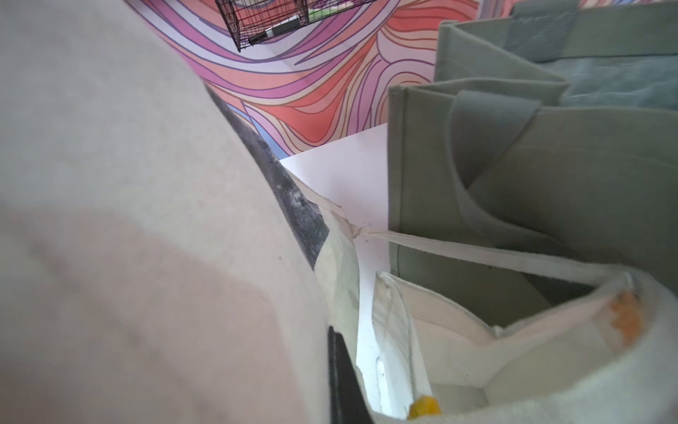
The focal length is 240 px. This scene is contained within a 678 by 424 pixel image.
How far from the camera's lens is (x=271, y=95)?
1.831ft

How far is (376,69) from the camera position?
57.8cm

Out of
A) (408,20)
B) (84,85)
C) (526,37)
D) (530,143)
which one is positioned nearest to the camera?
(84,85)

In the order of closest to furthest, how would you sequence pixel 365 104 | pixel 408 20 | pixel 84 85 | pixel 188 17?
pixel 84 85 < pixel 188 17 < pixel 408 20 < pixel 365 104

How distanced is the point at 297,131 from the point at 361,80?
20.0cm

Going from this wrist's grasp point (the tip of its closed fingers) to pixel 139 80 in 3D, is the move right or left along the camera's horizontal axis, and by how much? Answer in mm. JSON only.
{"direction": "left", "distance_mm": 45}

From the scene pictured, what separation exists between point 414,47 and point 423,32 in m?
0.030

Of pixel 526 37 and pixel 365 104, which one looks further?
pixel 365 104

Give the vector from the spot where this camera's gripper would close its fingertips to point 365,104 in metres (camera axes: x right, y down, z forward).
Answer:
(0.100, -0.317, 0.539)

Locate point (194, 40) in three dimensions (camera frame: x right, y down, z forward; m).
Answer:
(-0.260, -0.312, 0.462)

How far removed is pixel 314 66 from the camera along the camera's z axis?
538 mm

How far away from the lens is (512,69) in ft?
0.512

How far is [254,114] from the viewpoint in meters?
0.577

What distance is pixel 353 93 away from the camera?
0.604 m

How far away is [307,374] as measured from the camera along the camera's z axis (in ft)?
0.221

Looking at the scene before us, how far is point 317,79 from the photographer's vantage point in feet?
1.829

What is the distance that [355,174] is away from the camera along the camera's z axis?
524mm

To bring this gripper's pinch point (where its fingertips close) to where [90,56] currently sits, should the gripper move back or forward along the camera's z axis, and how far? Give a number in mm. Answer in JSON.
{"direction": "back", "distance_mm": 45}

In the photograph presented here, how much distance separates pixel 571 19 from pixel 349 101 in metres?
0.473

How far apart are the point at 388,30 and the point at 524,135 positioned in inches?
21.08

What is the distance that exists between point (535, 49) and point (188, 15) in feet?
1.766

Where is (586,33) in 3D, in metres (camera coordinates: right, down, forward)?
(0.197, -0.127, 0.181)

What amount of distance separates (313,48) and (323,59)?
0.029 m

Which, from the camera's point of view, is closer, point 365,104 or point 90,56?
point 90,56

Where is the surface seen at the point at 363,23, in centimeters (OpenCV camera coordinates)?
(7.7, -37.4, 50.6)

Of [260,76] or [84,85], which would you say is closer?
[84,85]

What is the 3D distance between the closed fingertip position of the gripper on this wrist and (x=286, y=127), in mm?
595
